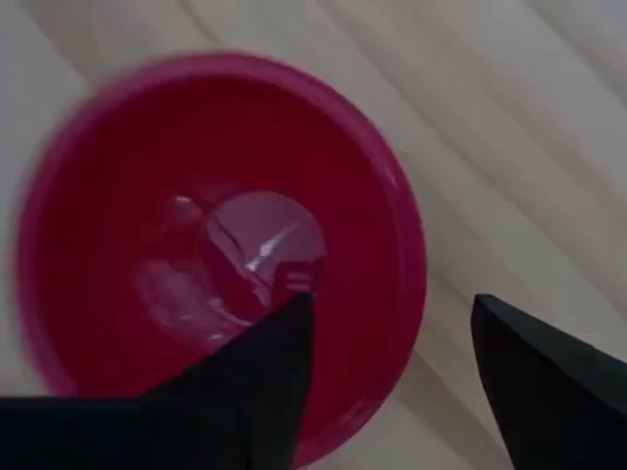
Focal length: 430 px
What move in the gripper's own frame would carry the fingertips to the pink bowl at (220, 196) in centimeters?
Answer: left: 5.6, up: 1.7 and forward: 4.6
